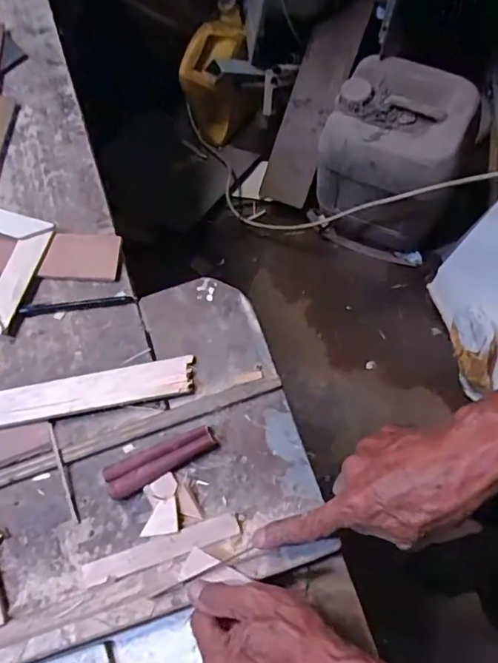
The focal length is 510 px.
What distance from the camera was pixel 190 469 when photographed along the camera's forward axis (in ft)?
1.50

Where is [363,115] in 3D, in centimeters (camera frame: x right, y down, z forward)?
(22.5, -42.6, 100.6)

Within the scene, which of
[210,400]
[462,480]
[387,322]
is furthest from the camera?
[387,322]

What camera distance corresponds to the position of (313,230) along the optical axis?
1.32 metres

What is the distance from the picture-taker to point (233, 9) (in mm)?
1197

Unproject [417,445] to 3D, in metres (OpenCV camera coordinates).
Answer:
(0.114, 0.077, 0.347)

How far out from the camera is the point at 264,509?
1.444ft

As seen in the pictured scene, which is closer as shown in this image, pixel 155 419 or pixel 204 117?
pixel 155 419

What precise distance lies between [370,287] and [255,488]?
918 millimetres

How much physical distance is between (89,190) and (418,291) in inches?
35.20

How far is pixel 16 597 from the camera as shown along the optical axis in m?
0.43

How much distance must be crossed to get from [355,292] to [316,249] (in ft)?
0.51

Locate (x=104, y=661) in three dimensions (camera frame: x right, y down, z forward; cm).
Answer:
(-11.6, 26.5, 41.1)

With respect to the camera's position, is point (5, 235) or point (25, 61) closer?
point (5, 235)

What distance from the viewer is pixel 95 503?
0.46 m

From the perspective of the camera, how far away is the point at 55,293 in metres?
0.54

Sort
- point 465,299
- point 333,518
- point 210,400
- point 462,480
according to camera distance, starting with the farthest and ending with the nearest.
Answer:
1. point 465,299
2. point 210,400
3. point 333,518
4. point 462,480

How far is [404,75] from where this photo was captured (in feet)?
3.27

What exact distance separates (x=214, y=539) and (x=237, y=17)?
3.933 feet

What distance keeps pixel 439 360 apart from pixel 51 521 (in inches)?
38.81

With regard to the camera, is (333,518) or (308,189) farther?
(308,189)

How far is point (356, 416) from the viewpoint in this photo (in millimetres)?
1193

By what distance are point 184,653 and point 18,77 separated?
0.66 metres
